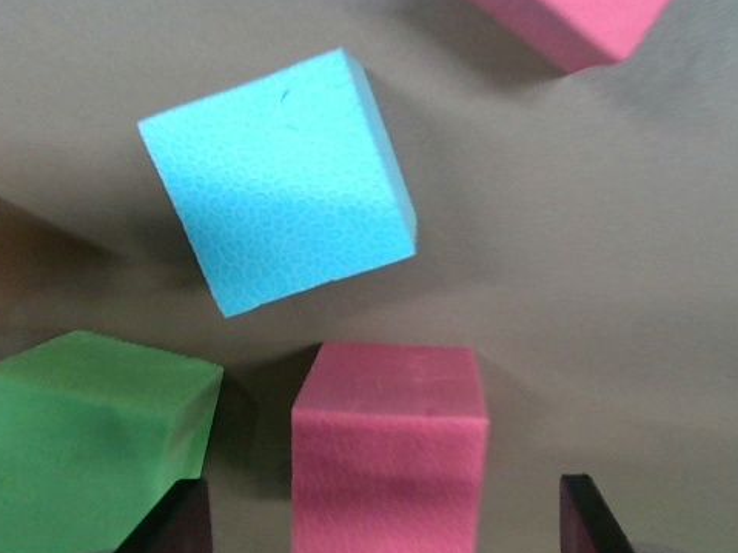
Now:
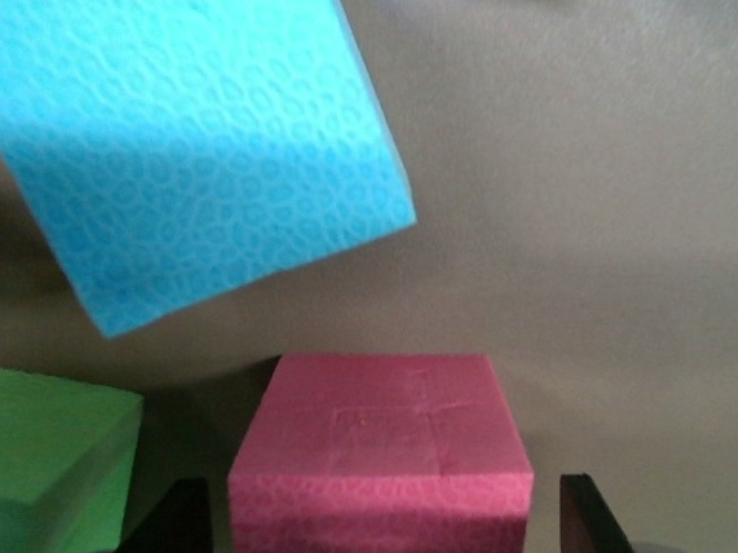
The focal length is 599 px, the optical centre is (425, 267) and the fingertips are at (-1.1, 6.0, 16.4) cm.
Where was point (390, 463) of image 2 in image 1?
[395, 410]
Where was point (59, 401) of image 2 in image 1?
[171, 366]
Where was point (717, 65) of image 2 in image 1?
[640, 145]
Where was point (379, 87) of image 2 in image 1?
[400, 155]
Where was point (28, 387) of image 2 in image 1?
[150, 356]
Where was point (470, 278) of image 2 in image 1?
[460, 292]
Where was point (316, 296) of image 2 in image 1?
[350, 302]
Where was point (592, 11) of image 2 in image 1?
[550, 107]
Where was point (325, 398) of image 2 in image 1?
[354, 369]
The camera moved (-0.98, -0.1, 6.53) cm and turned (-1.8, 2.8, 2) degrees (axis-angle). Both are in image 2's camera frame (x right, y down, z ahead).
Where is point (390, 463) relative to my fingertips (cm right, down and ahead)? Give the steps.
Same point in image 1: (395, 410)
Lens distortion: small
Without the rotation = (395, 410) rotated by (1.8, -2.8, -2) degrees = (371, 392)
Shift in y = 392 - 463 = -71 px
Pixels from centre = 392 - 267 = 125 px
Depth = (focal length * move down - pixels from centre * move ahead) / shift = (599 * (-0.1) - 125 * 6.53) / (-71) = (-59.9 - 816.25) / (-71) = -876.15 / (-71) = 12.3 cm
Right of the camera = (x - centre x) * depth / focal length = (390 - 425) * 12.3 / 599 = -0.7 cm
Down from the camera = (y - centre y) * depth / focal length = (463 - 267) * 12.3 / 599 = 4.0 cm
From the fingertips = (right, down, depth) - fingertips = (-0.7, 4.0, 12.3) - (-1.1, 6.0, 16.4) = (0.4, -2.0, -4.1) cm
Between the fingers? no
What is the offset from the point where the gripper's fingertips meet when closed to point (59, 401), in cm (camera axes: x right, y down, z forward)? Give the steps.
Same point in image 1: (171, 366)
Lens distortion: small
Without the rotation = (171, 366) rotated by (1.8, -2.8, -2) degrees = (140, 358)
Shift in x = 140 - 59 = 81 px
Pixels from centre = 140 - 425 = -285 px
Depth = (focal length * move right - pixels from centre * move ahead) / shift = (599 * (-0.98) - (-285) * 6.53) / 81 = (-587.02 - (-1861.05)) / 81 = 1274.03 / 81 = 15.7 cm
Right of the camera = (x - centre x) * depth / focal length = (59 - 425) * 15.7 / 599 = -9.6 cm
Down from the camera = (y - centre y) * depth / focal length = (401 - 267) * 15.7 / 599 = 3.5 cm
From the fingertips = (right, down, depth) - fingertips = (-9.6, 3.5, 15.7) - (-1.1, 6.0, 16.4) = (-8.5, -2.5, -0.7) cm
Between the fingers? no
